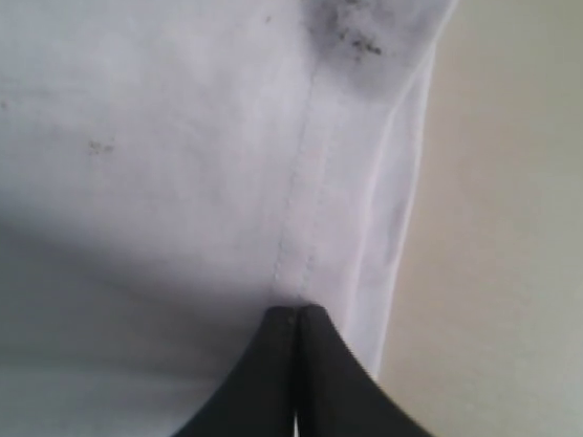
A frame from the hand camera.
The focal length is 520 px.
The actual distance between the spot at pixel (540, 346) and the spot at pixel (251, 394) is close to 2.7 in.
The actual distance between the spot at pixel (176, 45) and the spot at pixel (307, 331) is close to 2.5 in.
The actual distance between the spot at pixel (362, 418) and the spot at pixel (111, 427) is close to 2.6 in.
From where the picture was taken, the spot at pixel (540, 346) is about 4.4 in away.
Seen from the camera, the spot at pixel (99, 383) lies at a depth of 4.5 in.
